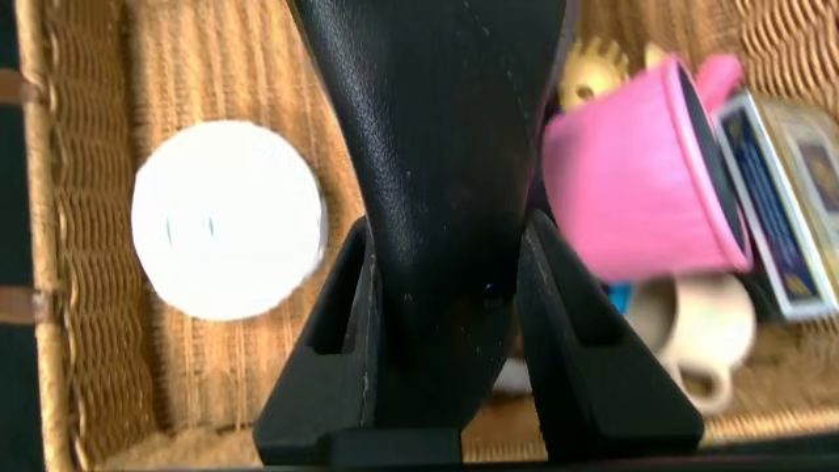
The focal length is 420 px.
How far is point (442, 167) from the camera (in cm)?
8.9
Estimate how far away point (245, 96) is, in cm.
26.5
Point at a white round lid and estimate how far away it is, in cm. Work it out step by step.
Pixel: (226, 219)
Edge pixels: (229, 121), (229, 320)
Apparent span = 320 - 121 = 199 px
True span: about 10.5 cm
Depth = focal length * true span / apparent span = 420 * 10.5 / 199 = 22.2 cm
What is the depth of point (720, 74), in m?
0.24
